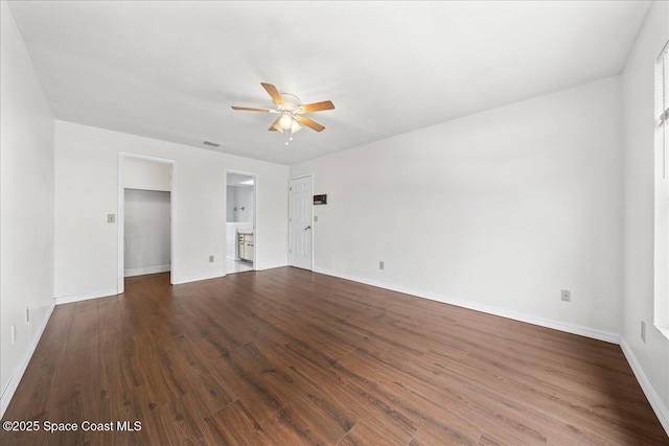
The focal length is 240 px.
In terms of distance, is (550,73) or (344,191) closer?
(550,73)

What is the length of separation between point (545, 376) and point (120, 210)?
17.8ft

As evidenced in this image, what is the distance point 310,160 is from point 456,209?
3308 millimetres

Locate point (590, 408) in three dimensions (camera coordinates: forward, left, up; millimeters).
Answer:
(1470, -1571, -1144)

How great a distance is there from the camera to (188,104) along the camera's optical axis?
2799 mm

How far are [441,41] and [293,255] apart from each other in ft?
16.3

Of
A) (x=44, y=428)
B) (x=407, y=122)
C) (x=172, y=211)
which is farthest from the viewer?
(x=172, y=211)

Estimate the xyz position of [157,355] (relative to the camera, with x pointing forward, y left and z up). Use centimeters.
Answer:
(200, 148, -111)

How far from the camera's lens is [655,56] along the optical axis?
1.53m

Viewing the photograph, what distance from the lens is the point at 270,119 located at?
3.17 metres

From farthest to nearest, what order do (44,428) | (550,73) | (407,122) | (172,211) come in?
(172,211)
(407,122)
(550,73)
(44,428)

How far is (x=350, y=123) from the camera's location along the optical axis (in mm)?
3369

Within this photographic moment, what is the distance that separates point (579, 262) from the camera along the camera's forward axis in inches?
94.2

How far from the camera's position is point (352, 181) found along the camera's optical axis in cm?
455

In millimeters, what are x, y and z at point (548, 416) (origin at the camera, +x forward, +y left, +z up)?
(1422, -1271, -1150)

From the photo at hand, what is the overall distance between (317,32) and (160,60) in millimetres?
1380

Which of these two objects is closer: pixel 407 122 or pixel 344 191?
pixel 407 122

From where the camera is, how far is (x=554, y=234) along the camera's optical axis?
8.25ft

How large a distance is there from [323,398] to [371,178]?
3.39 metres

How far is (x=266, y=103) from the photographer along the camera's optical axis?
2738 millimetres

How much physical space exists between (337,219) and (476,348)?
10.4 ft

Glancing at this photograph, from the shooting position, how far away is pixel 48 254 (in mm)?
2846
